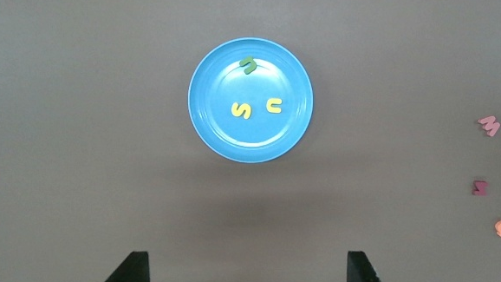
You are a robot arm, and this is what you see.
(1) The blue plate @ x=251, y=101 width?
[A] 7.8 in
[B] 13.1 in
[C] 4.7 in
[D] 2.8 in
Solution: [A] 7.8 in
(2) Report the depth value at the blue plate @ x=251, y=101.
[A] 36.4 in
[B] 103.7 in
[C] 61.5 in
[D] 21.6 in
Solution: [D] 21.6 in
